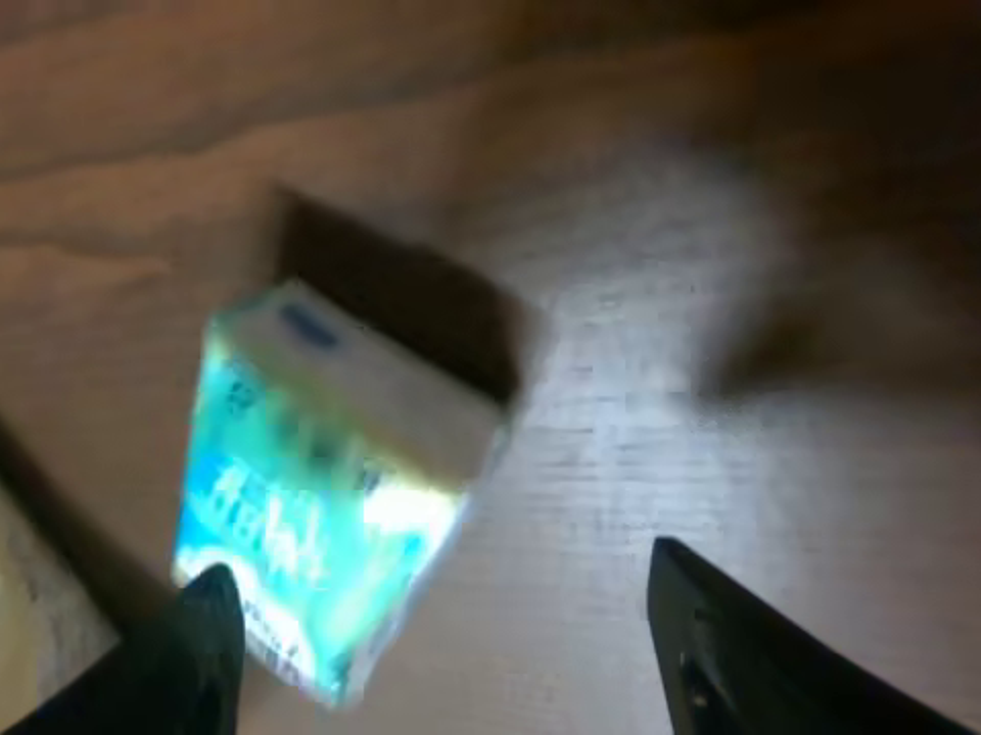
Q: Is the gripper's aim off the packet at (344,439) by no more than 0.04 m? (yes/no)
A: Yes.
